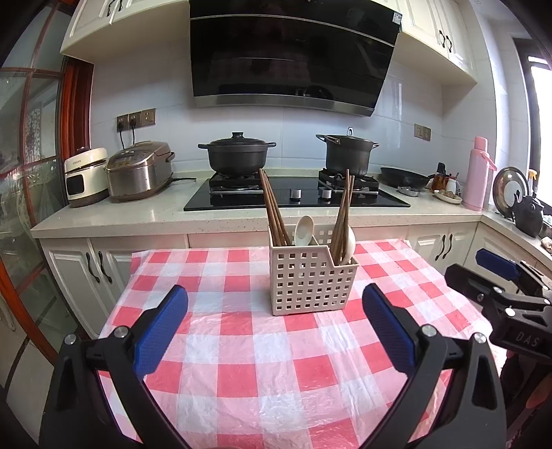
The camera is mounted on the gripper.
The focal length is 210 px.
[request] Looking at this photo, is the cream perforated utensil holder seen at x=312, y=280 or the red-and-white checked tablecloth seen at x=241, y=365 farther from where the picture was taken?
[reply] That would be the cream perforated utensil holder.
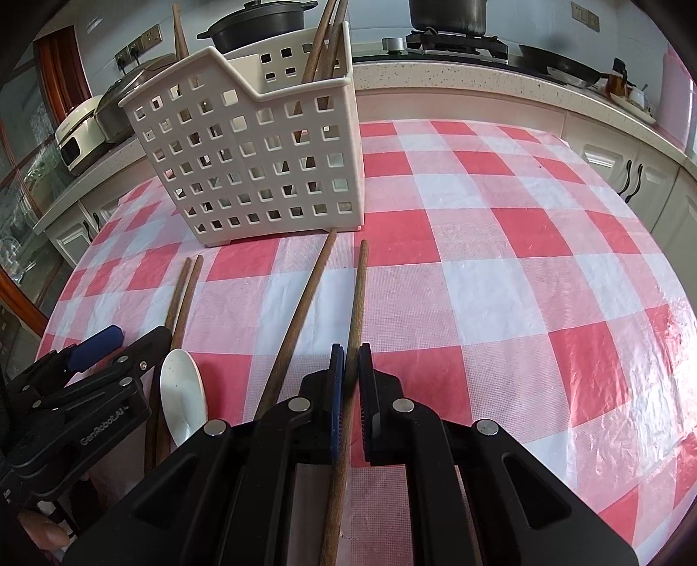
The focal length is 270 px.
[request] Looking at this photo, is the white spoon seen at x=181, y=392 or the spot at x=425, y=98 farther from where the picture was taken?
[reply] That would be the spot at x=425, y=98.
